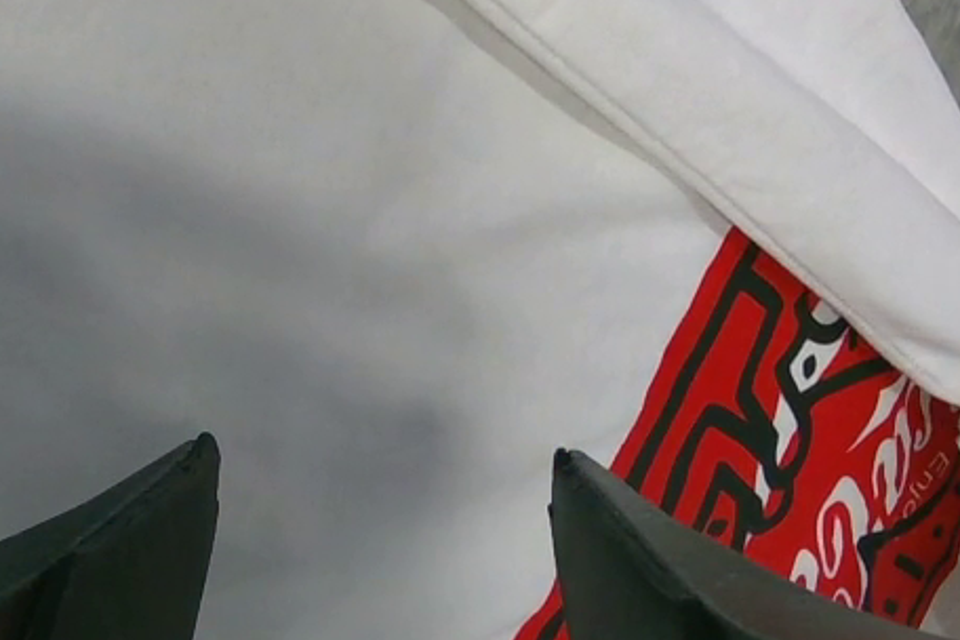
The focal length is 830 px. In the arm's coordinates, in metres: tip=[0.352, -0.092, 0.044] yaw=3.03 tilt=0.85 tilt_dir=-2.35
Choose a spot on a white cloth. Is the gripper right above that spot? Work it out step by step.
White cloth: at (140, 150)
Spot straight below the gripper: (305, 419)
Gap right in the picture ≈ -0.031 m
Gap up in the picture ≈ 0.055 m
Picture right, in the arm's axes = (cos(yaw), sin(yaw)) = (cos(3.03), sin(3.03)) = (-0.994, 0.111)
Picture up, in the arm's axes = (-sin(yaw), cos(yaw)) = (-0.111, -0.994)
Move = gap right × picture right + gap up × picture up = -0.031 × (-0.994, 0.111) + 0.055 × (-0.111, -0.994) = (0.025, -0.058) m
Goal = tip + move = (0.352, -0.092) + (0.025, -0.058) = (0.377, -0.150) m
Length of the move = √(0.025² + (-0.058)²) = 0.063 m
Lined up (within 0.02 m)? 0.063 ≥ 0.02, so no
